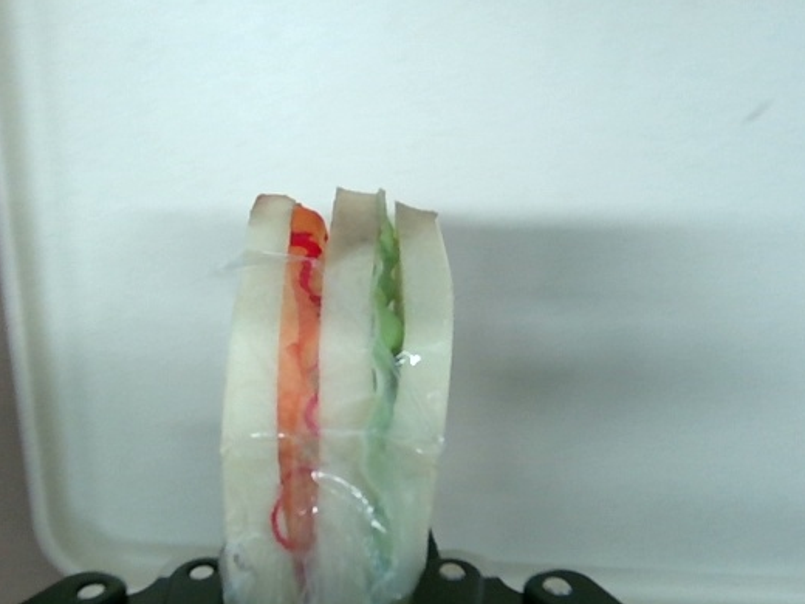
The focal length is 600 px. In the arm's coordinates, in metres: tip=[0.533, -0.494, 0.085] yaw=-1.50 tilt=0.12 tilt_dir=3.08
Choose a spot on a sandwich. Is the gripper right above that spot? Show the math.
Sandwich: pixel (335, 460)
Where the gripper would land: (356, 404)
Offset right in the picture ≈ 0.005 m, after correcting for the viewing angle (in raw pixels, the point is left of the landing spot)
Offset up in the picture ≈ 0.043 m, after correcting for the viewing angle (in raw pixels, the point is below the landing spot)
Picture right, in the arm's axes = (cos(yaw), sin(yaw)) = (cos(-1.50), sin(-1.50)) = (0.071, -0.997)
Picture up, in the arm's axes = (-sin(yaw), cos(yaw)) = (0.997, 0.071)
Move = offset right × picture right + offset up × picture up = 0.005 × (0.071, -0.997) + 0.043 × (0.997, 0.071) = (0.043, -0.002) m
Goal = tip + move = (0.533, -0.494) + (0.043, -0.002) = (0.576, -0.496) m
Length of the move = √(0.043² + (-0.002)²) = 0.043 m
Lined up (within 0.02 m)? 0.043 ≥ 0.02, so no
